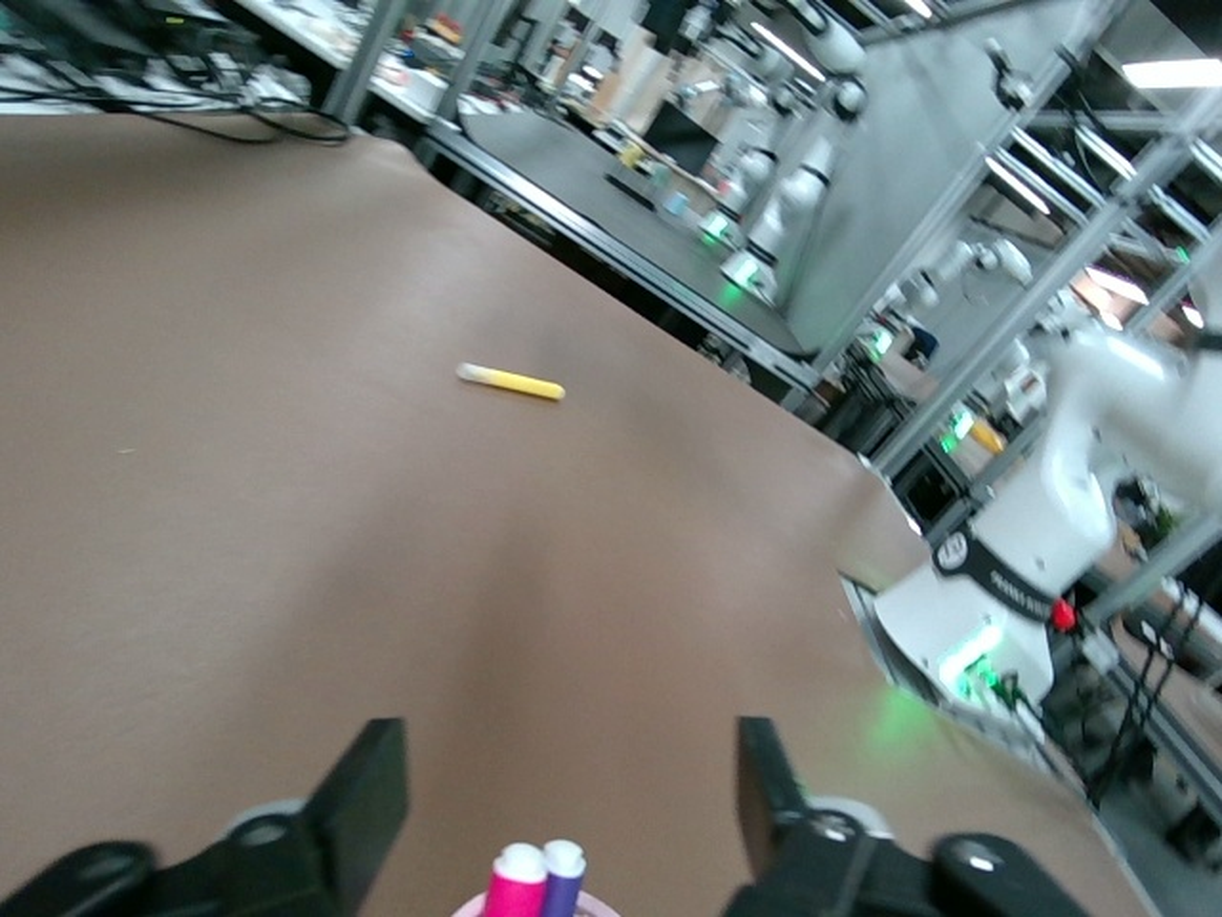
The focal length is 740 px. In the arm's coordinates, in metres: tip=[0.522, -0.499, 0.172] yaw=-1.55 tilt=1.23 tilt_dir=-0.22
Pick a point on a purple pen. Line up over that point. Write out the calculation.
Purple pen: pixel (562, 854)
Spot straight below the gripper: below the image
Gap right in the image ≈ 0.017 m
Gap up in the image ≈ -0.001 m
Image right, in the arm's axes = (cos(yaw), sin(yaw)) = (cos(-1.55), sin(-1.55)) = (0.021, -1.000)
Image up, in the arm's axes = (-sin(yaw), cos(yaw)) = (1.000, 0.021)
Move = gap right × image right + gap up × image up = 0.017 × (0.021, -1.000) + (-0.001) × (1.000, 0.021) = (-0.001, -0.017) m
New position = tip + move = (0.522, -0.499) + (-0.001, -0.017) = (0.521, -0.516) m
Distance to move = √((-0.001)² + (-0.017)²) = 0.017 m
Lined up already (within 0.02 m)? 0.017 < 0.02, so yes
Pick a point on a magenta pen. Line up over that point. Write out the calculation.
Magenta pen: pixel (520, 870)
Spot straight below the gripper: below the image
Gap right in the image ≈ 0.006 m
Gap up in the image ≈ -0.010 m, after correcting for the viewing angle (in raw pixels, the point is above the landing spot)
Image right, in the arm's axes = (cos(yaw), sin(yaw)) = (cos(-1.55), sin(-1.55)) = (0.021, -1.000)
Image up, in the arm's axes = (-sin(yaw), cos(yaw)) = (1.000, 0.021)
Move = gap right × image right + gap up × image up = 0.006 × (0.021, -1.000) + (-0.010) × (1.000, 0.021) = (-0.010, -0.006) m
New position = tip + move = (0.522, -0.499) + (-0.010, -0.006) = (0.512, -0.505) m
Distance to move = √((-0.010)² + (-0.006)²) = 0.012 m
Lined up already (within 0.02 m)? 0.012 < 0.02, so yes
